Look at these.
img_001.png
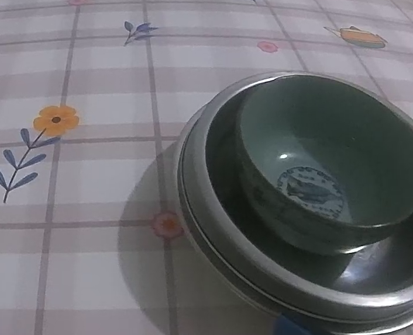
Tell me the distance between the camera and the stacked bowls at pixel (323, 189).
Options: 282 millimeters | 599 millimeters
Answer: 282 millimeters
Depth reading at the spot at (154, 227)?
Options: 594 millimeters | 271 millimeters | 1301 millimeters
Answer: 271 millimeters
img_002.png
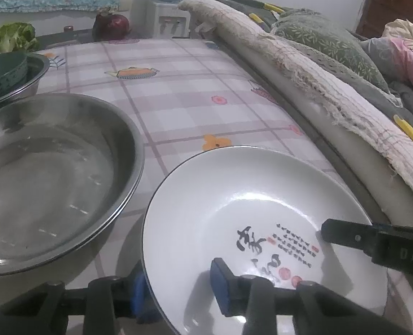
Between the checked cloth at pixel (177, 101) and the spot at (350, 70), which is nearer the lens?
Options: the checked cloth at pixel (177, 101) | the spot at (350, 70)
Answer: the checked cloth at pixel (177, 101)
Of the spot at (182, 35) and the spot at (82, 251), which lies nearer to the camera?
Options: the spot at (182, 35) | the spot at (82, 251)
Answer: the spot at (82, 251)
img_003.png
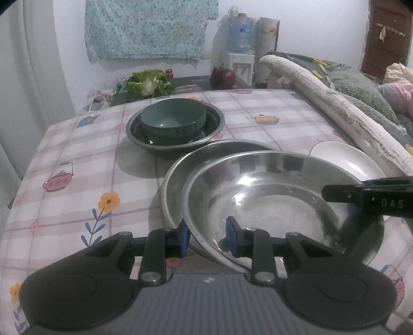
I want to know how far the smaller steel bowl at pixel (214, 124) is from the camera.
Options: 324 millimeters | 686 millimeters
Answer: 324 millimeters
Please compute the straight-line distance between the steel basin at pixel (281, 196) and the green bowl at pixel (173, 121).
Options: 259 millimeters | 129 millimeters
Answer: 259 millimeters
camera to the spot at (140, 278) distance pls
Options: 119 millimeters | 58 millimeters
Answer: 58 millimeters
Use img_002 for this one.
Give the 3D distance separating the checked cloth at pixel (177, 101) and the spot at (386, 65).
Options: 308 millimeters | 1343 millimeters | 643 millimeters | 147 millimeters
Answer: 643 millimeters
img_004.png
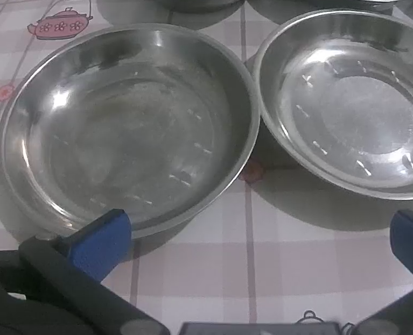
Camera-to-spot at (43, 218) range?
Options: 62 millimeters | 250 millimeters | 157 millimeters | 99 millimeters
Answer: 250 millimeters
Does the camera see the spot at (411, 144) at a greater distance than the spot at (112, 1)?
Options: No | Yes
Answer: No
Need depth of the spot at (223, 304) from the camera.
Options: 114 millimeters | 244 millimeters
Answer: 244 millimeters
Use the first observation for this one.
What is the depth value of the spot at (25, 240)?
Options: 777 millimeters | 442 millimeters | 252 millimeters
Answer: 252 millimeters
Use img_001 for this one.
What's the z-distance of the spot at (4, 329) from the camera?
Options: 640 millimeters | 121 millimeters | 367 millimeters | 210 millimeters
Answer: 210 millimeters
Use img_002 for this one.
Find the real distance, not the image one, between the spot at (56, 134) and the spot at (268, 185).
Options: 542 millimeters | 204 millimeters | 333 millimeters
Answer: 204 millimeters
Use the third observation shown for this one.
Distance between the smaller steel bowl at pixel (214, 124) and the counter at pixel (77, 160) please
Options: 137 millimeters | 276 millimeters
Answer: 276 millimeters
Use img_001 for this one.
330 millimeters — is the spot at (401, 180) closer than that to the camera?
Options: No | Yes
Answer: Yes
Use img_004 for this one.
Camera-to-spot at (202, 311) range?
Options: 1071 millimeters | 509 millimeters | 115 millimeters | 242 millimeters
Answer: 242 millimeters
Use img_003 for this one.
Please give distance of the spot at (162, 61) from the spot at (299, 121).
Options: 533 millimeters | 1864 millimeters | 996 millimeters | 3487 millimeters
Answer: 1864 millimeters
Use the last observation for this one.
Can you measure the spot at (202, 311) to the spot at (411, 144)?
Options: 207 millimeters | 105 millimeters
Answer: 207 millimeters
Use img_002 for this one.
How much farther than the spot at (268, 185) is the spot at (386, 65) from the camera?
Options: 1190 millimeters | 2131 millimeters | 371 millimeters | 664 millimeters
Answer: 371 millimeters
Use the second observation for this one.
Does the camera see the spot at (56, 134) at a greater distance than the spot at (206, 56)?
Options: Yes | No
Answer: No
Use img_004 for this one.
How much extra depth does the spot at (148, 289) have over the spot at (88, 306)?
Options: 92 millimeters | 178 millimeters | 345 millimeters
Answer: 178 millimeters
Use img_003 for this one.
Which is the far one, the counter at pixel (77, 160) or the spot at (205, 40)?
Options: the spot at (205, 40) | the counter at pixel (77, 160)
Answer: the spot at (205, 40)
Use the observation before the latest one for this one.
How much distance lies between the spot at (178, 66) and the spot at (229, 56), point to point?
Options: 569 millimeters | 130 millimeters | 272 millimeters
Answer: 569 millimeters
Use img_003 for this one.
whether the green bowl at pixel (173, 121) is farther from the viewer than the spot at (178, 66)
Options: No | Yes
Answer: No
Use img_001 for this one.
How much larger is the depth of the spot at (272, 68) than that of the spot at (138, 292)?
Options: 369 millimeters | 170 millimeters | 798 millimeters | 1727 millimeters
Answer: 170 millimeters
